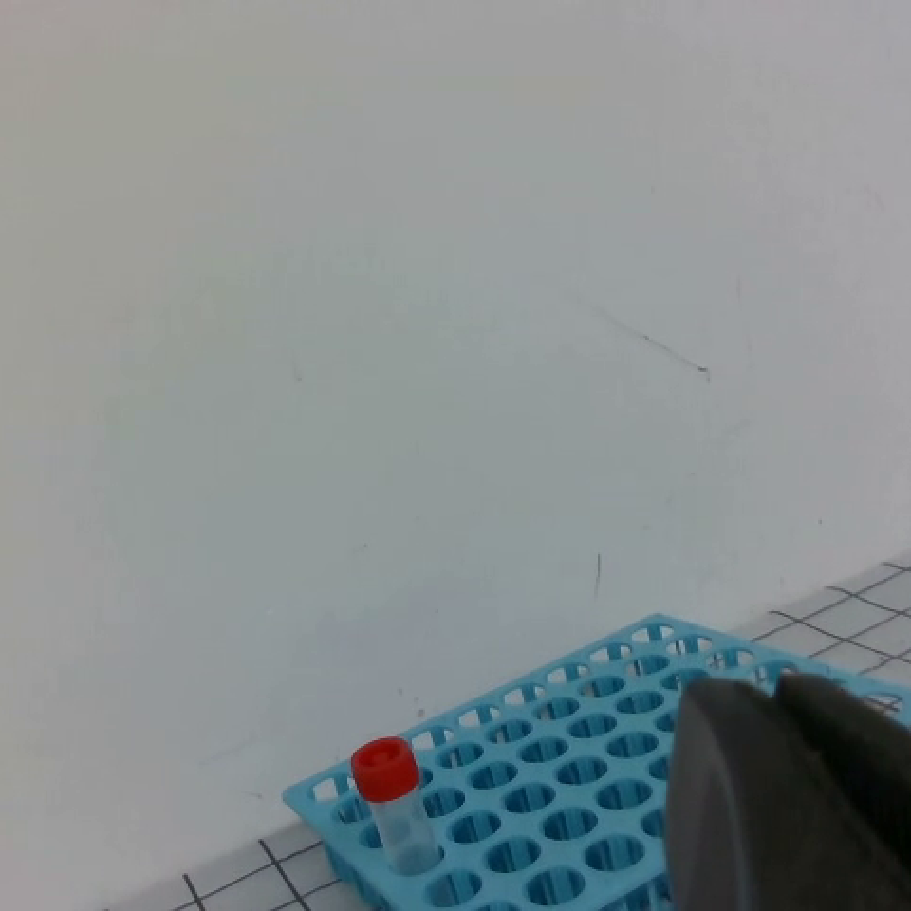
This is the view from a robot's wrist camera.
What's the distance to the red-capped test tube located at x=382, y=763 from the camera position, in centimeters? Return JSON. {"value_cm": 53.5}
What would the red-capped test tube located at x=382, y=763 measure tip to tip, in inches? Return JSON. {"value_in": 2.5}
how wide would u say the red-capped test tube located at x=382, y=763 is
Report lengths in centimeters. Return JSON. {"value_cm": 2.4}
